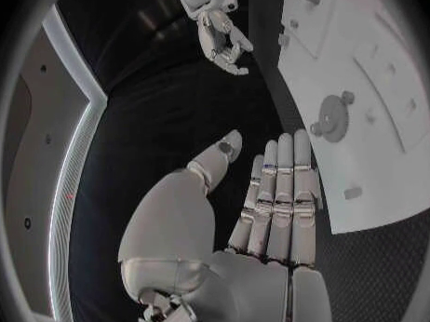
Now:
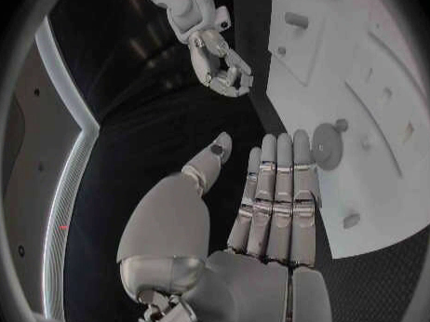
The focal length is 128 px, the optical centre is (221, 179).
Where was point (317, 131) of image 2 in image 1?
[324, 103]
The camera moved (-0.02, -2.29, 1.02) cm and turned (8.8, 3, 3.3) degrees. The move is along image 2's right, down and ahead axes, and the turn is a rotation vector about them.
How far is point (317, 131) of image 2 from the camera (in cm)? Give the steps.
In image 1: (324, 103)
Lens distortion: too large to triangulate
Estimated depth ≈ 16.9 cm
